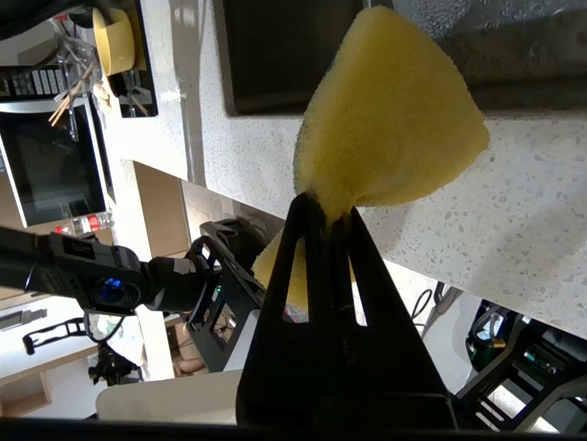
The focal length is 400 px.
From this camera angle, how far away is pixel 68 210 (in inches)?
53.86

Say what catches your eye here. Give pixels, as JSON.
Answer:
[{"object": "squeezed sponge", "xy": [388, 116]}]

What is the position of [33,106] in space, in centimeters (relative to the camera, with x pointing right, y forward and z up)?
(-80.5, 119.0, 35.1)

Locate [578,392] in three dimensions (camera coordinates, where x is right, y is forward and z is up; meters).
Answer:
(0.596, 0.824, -0.361)

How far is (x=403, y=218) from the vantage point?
26.0 cm

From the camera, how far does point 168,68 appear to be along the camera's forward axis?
0.596 meters

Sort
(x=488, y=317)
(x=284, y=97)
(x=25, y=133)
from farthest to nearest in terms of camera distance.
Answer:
(x=25, y=133) → (x=488, y=317) → (x=284, y=97)

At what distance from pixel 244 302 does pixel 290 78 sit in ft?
1.011

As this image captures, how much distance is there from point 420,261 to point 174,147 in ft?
1.652

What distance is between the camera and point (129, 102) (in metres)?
0.856

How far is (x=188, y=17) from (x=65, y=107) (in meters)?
0.891

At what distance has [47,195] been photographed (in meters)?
1.300

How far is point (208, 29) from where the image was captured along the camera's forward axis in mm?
451

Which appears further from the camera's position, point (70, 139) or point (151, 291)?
point (70, 139)

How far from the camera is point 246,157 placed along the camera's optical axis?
1.421 feet

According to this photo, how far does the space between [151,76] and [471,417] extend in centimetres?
90.7

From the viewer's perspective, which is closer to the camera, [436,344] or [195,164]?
[195,164]

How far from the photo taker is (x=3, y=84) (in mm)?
1175
